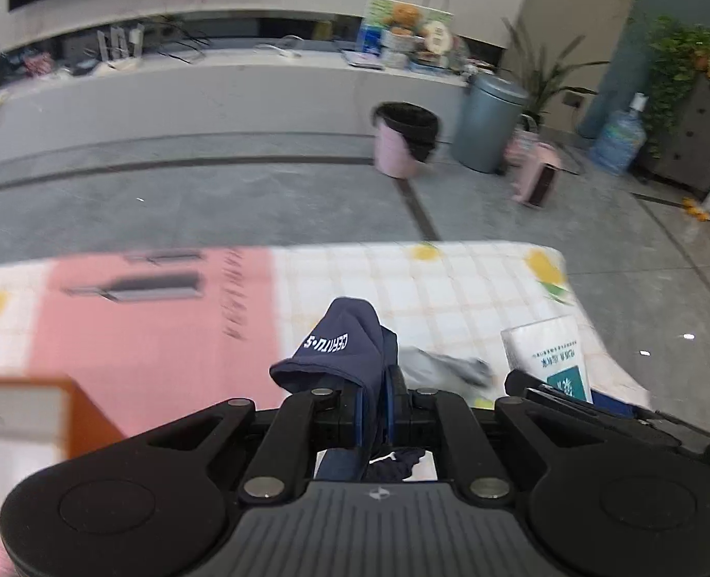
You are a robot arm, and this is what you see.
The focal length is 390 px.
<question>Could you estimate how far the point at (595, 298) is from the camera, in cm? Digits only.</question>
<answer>110.8</answer>
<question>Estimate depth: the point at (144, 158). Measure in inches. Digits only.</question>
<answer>48.2</answer>
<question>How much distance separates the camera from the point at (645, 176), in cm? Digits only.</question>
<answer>195.0</answer>
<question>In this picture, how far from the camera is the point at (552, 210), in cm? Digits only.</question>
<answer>141.9</answer>
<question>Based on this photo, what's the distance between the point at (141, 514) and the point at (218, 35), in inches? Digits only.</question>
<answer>69.0</answer>
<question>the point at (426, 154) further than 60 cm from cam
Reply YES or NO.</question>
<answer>YES.</answer>
